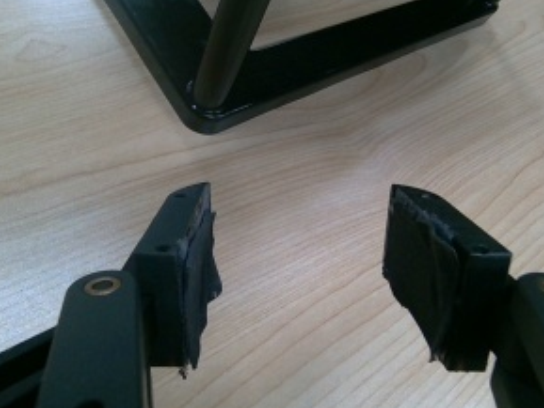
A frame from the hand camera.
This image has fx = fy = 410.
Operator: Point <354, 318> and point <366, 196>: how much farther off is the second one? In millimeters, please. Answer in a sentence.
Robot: I'd say 29mm.
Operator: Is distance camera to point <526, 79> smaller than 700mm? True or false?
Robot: True
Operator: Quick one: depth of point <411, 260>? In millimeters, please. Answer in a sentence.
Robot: Point <411, 260> sits about 94mm away.
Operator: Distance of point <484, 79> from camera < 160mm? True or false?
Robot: False
